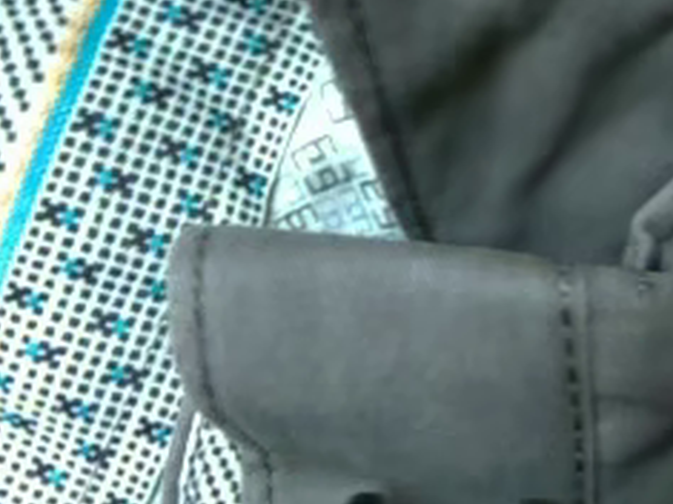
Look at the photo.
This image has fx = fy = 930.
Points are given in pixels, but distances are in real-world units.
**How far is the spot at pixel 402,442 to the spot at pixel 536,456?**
13 mm

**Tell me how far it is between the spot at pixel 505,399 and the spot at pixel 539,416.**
4 mm

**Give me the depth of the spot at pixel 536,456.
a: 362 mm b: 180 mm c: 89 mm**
c

